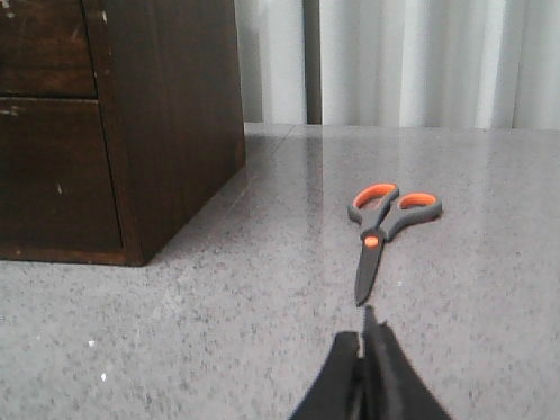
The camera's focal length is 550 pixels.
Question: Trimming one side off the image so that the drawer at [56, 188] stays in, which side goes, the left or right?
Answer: right

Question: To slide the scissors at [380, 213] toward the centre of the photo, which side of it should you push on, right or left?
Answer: right

